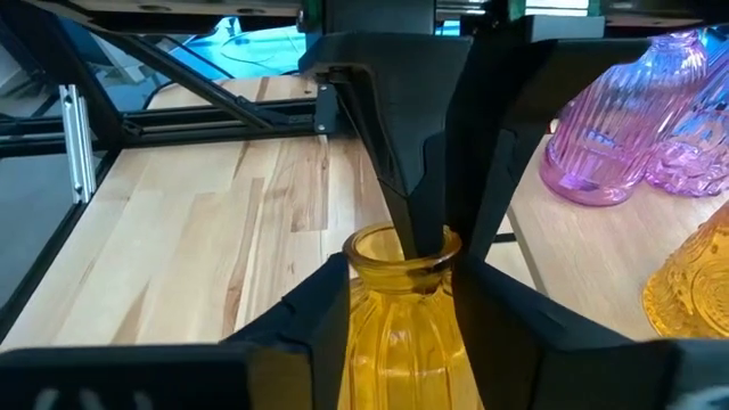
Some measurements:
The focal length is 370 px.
Query: Along the horizontal axis of the image, is the yellow vase at pixel (408, 374) left or right of the pink vase at pixel (621, 114)?
Result: left
Query: If you start at the pink vase at pixel (621, 114) and move toward the yellow vase at pixel (408, 374) in the picture, do you go down or up?
Result: down
Query: The yellow vase at pixel (408, 374) stays put while the pink vase at pixel (621, 114) is moved to it. Is that move closer to the camera or farther from the camera?
Result: closer
